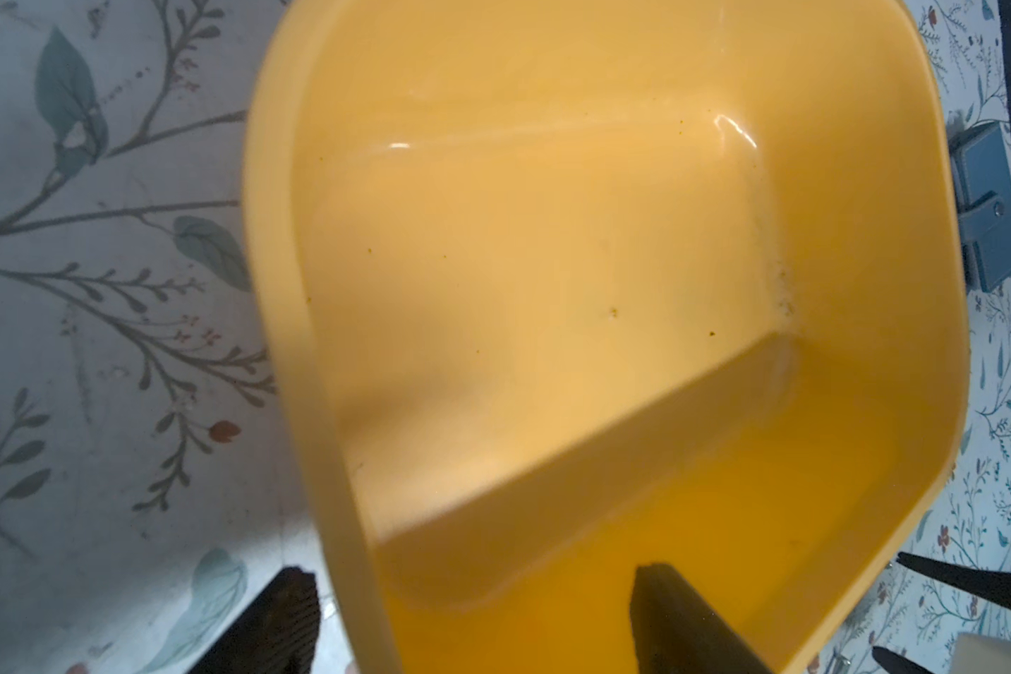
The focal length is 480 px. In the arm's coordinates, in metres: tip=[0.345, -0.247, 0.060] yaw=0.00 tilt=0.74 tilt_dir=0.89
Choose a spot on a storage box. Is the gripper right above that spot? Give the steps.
Storage box: at (563, 248)
Going straight down, the gripper lands at: (395, 529)
Offset right in the image ≈ 0.058 m
Offset up in the image ≈ 0.078 m
Image right, in the arm's axes = (cos(yaw), sin(yaw)) = (cos(0.00), sin(0.00)) = (1.000, 0.000)
Image up, in the arm's axes = (-sin(yaw), cos(yaw)) = (0.000, 1.000)
Move = offset right × image right + offset up × image up = 0.058 × (1.000, 0.000) + 0.078 × (0.000, 1.000) = (0.058, 0.078) m
New position = tip + move = (0.345, -0.247) + (0.058, 0.078) = (0.403, -0.169) m
Length of the move = √(0.058² + 0.078²) = 0.097 m
Lined up (within 0.02 m)? 0.097 ≥ 0.02, so no
